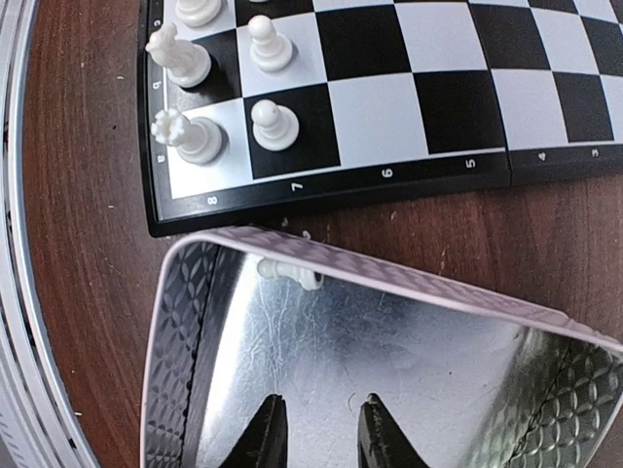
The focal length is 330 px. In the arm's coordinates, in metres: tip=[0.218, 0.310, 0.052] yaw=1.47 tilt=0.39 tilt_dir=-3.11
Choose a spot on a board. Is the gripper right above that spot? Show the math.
Board: at (421, 97)
Where the gripper would land: (326, 360)
Gap right in the image ≈ 0.036 m
Gap up in the image ≈ 0.101 m
Image right, in the arm's axes = (cos(yaw), sin(yaw)) = (cos(1.47), sin(1.47)) = (0.101, 0.995)
Image up, in the arm's axes = (-sin(yaw), cos(yaw)) = (-0.995, 0.101)
Move = gap right × image right + gap up × image up = 0.036 × (0.101, 0.995) + 0.101 × (-0.995, 0.101) = (-0.097, 0.046) m
New position = tip + move = (0.218, 0.310) + (-0.097, 0.046) = (0.121, 0.356) m
Distance to move = √((-0.097)² + 0.046²) = 0.107 m
Lined up (within 0.02 m)? 0.107 ≥ 0.02, so no
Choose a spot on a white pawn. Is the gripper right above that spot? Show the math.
White pawn: at (271, 48)
Where the gripper would land: (326, 360)
Gap right in the image ≈ -0.017 m
Gap up in the image ≈ 0.117 m
Image right, in the arm's axes = (cos(yaw), sin(yaw)) = (cos(1.47), sin(1.47)) = (0.101, 0.995)
Image up, in the arm's axes = (-sin(yaw), cos(yaw)) = (-0.995, 0.101)
Move = gap right × image right + gap up × image up = -0.017 × (0.101, 0.995) + 0.117 × (-0.995, 0.101) = (-0.118, -0.005) m
New position = tip + move = (0.218, 0.310) + (-0.118, -0.005) = (0.100, 0.305) m
Distance to move = √((-0.118)² + (-0.005)²) = 0.118 m
Lined up (within 0.02 m)? 0.118 ≥ 0.02, so no
